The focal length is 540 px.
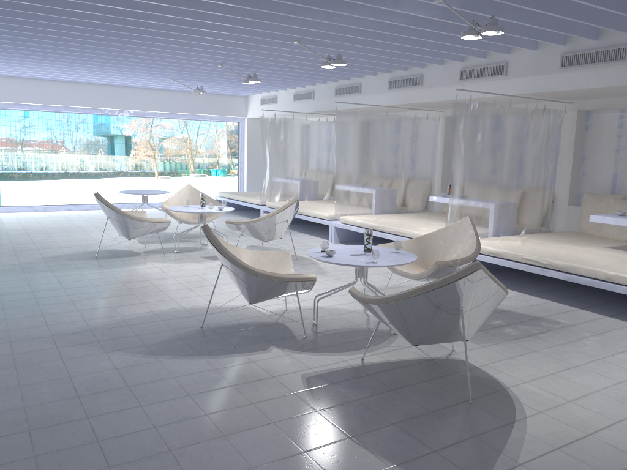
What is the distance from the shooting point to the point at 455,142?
228 inches

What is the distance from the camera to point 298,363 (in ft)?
11.0

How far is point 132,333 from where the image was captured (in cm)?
379

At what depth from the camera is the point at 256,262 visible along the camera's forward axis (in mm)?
4323

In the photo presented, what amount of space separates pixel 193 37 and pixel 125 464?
4977mm

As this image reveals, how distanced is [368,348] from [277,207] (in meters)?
5.66

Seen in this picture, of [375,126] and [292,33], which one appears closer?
[292,33]

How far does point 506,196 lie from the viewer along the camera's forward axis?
6367mm

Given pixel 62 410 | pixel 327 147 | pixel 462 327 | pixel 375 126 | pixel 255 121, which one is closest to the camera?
pixel 62 410

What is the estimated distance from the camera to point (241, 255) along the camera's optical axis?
4284 mm

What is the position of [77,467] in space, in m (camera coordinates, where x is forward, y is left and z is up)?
(2.20, 0.95, -0.94)

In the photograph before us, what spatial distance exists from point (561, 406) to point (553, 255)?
245 cm

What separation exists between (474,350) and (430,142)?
542cm

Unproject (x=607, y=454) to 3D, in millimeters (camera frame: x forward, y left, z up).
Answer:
(2406, -1304, -973)

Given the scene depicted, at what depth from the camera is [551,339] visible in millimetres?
3913

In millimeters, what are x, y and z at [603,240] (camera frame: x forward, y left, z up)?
(6068, -3240, -58)

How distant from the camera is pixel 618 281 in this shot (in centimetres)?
434

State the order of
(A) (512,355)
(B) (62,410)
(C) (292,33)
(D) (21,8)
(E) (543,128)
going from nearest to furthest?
(B) (62,410) < (A) (512,355) < (D) (21,8) < (C) (292,33) < (E) (543,128)

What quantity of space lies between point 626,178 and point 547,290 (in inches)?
83.5

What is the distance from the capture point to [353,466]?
7.40 feet

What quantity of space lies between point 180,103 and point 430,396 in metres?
9.78

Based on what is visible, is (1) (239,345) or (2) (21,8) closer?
(1) (239,345)

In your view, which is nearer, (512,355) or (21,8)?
(512,355)
